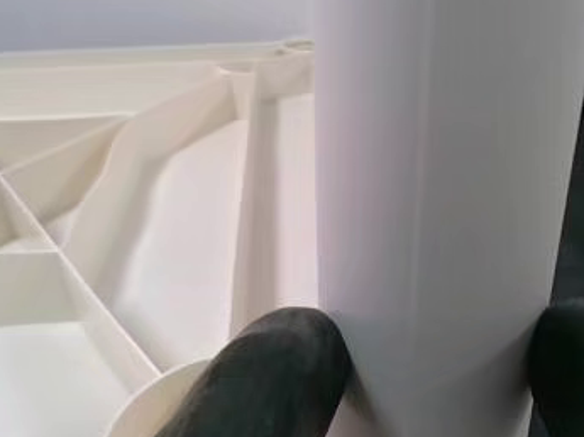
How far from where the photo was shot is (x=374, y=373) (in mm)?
89

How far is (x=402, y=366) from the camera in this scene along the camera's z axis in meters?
0.09

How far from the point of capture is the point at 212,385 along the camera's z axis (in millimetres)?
70

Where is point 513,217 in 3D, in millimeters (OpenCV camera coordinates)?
(26, 0, 78)

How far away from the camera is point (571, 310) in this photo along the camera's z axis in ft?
0.28

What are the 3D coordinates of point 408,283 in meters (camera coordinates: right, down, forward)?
(0.014, 0.008, 0.083)

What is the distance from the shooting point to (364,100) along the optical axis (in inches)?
3.08

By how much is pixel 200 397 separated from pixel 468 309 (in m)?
0.03

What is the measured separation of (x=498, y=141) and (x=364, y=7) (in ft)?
0.07

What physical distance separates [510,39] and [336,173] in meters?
0.03

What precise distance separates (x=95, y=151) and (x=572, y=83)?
0.28m

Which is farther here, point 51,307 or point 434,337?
point 51,307

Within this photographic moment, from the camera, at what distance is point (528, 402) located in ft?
0.30

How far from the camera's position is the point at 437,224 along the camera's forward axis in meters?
0.08

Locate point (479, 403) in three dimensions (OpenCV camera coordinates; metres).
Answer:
(0.025, 0.024, 0.086)

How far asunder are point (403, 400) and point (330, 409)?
0.041 ft

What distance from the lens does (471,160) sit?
75 mm

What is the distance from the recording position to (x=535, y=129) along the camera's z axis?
7.5 cm

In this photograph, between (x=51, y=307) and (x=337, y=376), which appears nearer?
(x=337, y=376)
